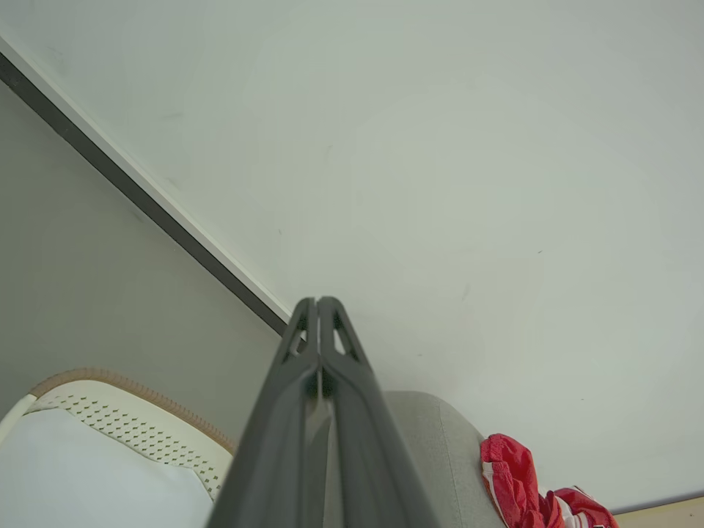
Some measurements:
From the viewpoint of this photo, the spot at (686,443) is 1.17 meters away.
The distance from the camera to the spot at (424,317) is 0.86 meters.
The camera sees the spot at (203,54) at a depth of 0.54 meters.
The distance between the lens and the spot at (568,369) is 0.96 meters.
